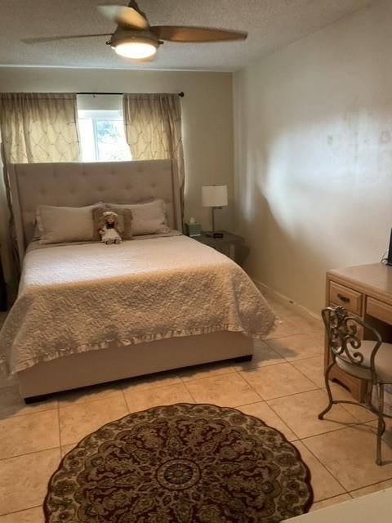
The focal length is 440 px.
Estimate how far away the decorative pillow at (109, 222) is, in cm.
454.0
